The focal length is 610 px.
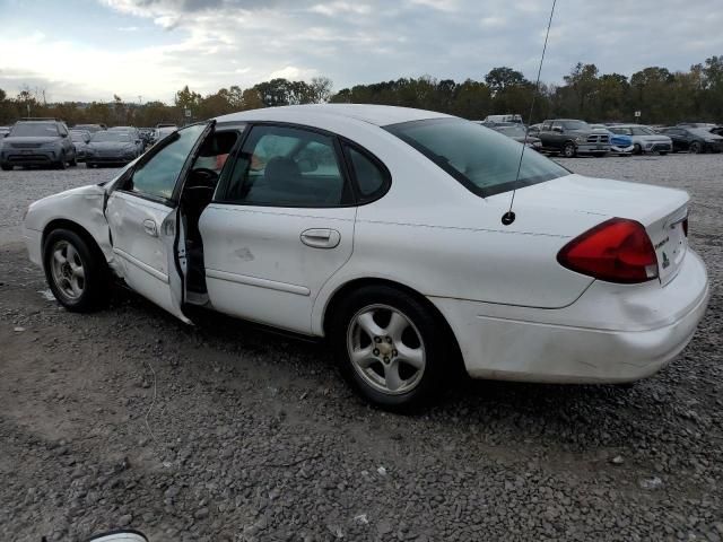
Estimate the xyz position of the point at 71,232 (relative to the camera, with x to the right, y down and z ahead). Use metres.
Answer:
(-2.20, -0.30, 4.61)

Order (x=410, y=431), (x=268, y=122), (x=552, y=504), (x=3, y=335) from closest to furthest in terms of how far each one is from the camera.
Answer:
(x=552, y=504) → (x=410, y=431) → (x=268, y=122) → (x=3, y=335)

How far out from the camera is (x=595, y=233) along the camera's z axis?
2500mm

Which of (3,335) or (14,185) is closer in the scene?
(3,335)

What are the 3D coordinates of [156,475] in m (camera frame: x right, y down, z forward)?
(-0.92, 0.92, 2.72)

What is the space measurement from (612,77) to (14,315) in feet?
228

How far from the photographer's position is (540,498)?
2525mm

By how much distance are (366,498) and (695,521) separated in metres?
1.29

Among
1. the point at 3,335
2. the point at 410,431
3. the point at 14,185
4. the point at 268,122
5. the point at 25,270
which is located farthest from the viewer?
the point at 14,185

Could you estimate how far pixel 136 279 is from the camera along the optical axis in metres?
4.16

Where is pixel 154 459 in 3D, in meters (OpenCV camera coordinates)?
(-0.97, 0.88, 2.84)

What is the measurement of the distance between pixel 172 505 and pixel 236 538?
363 millimetres

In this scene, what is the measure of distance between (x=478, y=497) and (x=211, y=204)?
2.25 metres

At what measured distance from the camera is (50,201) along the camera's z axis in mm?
4746

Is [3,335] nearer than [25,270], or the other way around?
[3,335]

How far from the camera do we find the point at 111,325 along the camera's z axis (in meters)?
4.50

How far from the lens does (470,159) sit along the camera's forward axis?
10.4 ft

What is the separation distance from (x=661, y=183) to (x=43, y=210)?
13.9m

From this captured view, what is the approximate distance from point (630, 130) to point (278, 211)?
30.7m

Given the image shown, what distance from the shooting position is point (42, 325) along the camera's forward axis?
4523 mm

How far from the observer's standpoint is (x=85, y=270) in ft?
14.9

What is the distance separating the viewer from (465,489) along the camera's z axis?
103 inches

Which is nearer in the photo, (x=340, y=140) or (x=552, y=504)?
(x=552, y=504)
